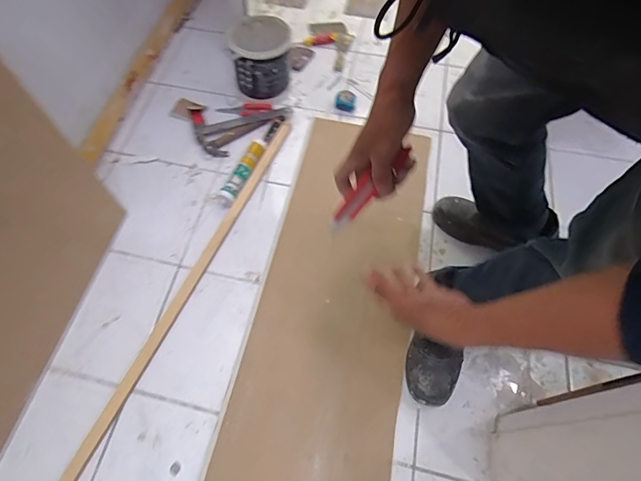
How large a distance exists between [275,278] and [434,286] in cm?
50.0

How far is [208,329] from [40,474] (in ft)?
1.390

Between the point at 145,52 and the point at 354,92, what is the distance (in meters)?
0.644

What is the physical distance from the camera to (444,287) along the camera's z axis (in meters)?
0.559

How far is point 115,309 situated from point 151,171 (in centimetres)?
41.0

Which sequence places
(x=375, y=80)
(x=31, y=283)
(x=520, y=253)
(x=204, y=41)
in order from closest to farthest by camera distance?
(x=520, y=253) → (x=31, y=283) → (x=204, y=41) → (x=375, y=80)

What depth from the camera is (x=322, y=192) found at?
1153 millimetres

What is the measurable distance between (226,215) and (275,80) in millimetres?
459

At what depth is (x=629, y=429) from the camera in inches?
20.20

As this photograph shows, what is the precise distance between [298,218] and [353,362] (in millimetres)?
402

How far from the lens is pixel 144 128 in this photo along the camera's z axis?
1.197 meters

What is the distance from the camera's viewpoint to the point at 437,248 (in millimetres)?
1073

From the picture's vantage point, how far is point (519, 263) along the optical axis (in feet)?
2.132

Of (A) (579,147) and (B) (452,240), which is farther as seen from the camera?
(A) (579,147)

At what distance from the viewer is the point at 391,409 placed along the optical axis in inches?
34.48

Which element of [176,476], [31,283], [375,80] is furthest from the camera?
[375,80]

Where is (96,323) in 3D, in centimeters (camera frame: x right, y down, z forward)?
(-51.1, 18.9, 88.9)

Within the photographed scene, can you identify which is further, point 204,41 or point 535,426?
point 204,41

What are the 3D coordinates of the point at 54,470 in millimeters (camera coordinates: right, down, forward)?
(-532, 461, 772)

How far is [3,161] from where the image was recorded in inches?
27.37

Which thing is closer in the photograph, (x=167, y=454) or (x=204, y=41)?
(x=167, y=454)

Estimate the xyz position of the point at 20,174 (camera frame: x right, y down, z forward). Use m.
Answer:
(-0.597, -0.131, 0.761)

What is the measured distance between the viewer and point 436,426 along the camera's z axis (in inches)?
34.20
